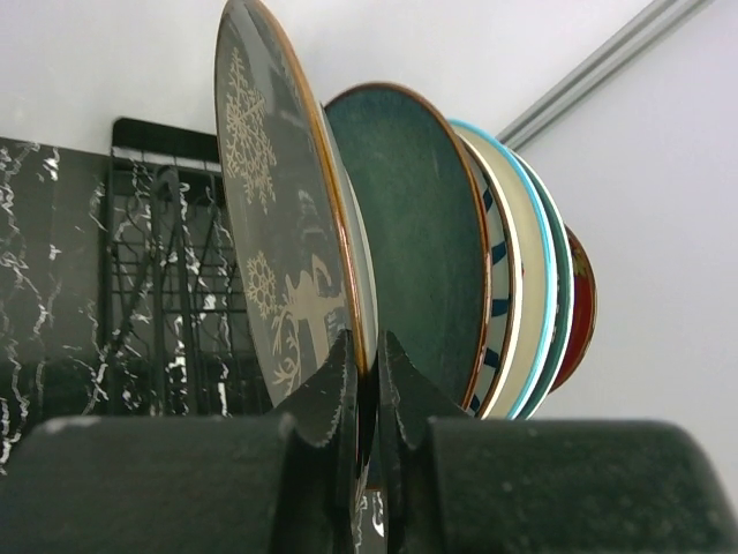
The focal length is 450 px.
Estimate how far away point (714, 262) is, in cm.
45.3
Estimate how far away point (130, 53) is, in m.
0.413
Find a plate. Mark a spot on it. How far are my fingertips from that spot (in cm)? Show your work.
Where the fingertips would meet: at (368, 341), depth: about 14.9 cm
Plate: at (406, 161), depth: about 20.3 cm
Forward = object depth - fingertip depth = 20.3 - 14.9 = 5.4 cm
Right of the fingertips: about 1.7 cm
Down from the fingertips: about -7.4 cm
Straight-line distance = sqrt(forward^2 + right^2 + down^2) = sqrt(5.4^2 + 1.7^2 + (-7.4)^2) = 9.3 cm
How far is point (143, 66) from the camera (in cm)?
42.8
